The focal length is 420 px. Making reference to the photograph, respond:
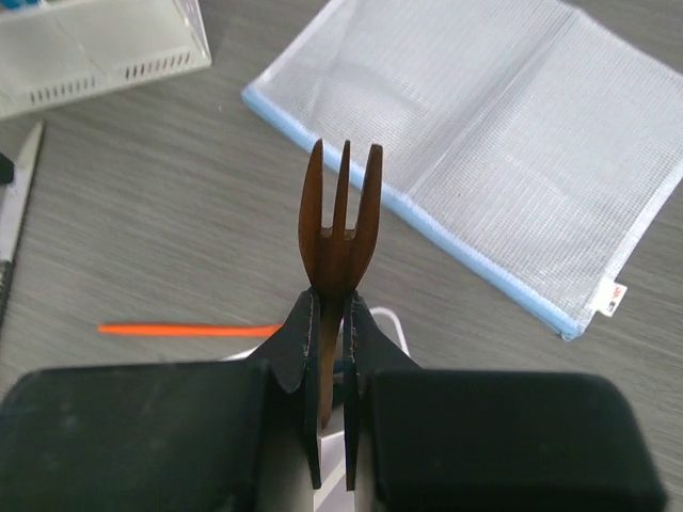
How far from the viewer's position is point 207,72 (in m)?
0.356

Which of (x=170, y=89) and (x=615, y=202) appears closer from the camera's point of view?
(x=615, y=202)

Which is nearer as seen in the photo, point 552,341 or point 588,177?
point 552,341

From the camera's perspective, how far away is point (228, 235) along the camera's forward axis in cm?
32.8

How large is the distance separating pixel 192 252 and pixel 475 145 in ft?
0.786

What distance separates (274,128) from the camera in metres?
0.344

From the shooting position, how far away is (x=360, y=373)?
0.080 meters

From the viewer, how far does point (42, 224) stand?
13.14 inches

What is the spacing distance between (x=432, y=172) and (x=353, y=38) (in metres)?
0.138

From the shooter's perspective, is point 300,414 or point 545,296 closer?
point 300,414

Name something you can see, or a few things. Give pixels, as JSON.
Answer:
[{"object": "brown wooden fork", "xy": [342, 219]}]

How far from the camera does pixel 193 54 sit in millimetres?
340

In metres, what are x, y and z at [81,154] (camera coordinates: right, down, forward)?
(-0.218, -0.085, 0.344)

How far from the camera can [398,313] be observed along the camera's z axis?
313mm

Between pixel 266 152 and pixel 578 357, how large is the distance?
0.287m

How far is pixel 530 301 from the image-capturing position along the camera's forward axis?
306 mm

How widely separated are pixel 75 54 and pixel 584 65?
40.4 cm

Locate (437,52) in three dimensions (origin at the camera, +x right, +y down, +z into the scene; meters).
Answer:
(0.080, -0.172, 0.352)
